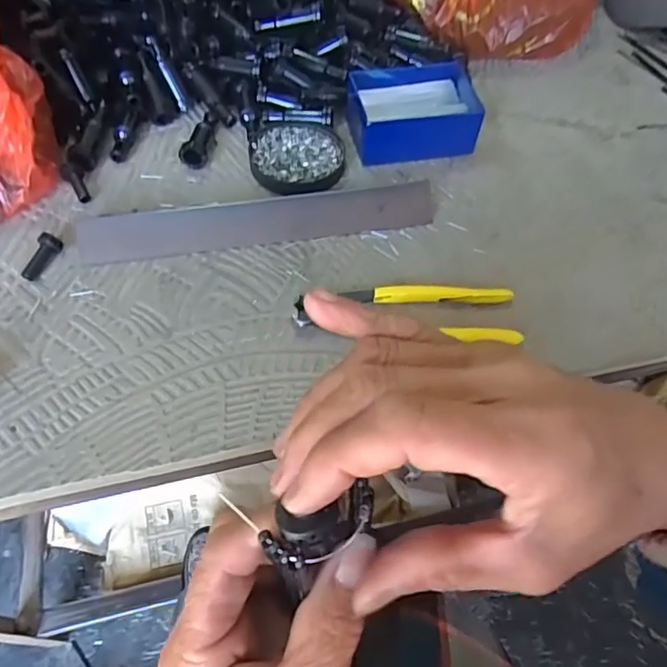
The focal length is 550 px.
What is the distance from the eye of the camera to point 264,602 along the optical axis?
0.624 feet

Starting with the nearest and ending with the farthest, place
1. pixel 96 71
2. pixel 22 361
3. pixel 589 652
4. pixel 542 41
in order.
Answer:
pixel 22 361 → pixel 96 71 → pixel 542 41 → pixel 589 652

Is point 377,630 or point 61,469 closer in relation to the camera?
point 61,469

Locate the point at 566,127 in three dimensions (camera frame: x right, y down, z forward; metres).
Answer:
(0.239, -0.211, 0.563)

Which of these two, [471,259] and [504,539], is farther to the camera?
[471,259]

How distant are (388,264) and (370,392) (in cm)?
29.9

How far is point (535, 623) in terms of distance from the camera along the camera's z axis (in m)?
1.024

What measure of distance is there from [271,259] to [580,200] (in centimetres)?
28.6

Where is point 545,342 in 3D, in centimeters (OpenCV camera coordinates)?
(15.7, 0.7, 40.8)

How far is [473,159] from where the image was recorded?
1.714ft

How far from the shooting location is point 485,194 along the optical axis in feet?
1.632

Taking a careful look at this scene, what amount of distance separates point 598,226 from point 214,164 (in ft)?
1.135

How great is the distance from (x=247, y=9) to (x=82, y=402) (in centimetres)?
41.9

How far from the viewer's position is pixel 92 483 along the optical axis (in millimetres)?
338

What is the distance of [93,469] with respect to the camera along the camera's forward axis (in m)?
0.341

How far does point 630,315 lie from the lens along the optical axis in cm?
43.2

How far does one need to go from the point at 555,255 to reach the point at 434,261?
4.07 inches

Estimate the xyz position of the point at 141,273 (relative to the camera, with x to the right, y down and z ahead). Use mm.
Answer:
(-150, -47, 429)

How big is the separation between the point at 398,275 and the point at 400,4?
0.340m

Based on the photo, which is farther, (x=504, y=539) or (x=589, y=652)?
(x=589, y=652)

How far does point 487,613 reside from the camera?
3.382 ft

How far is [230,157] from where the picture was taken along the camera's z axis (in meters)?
0.507

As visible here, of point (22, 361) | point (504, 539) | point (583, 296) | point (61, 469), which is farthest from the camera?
point (583, 296)
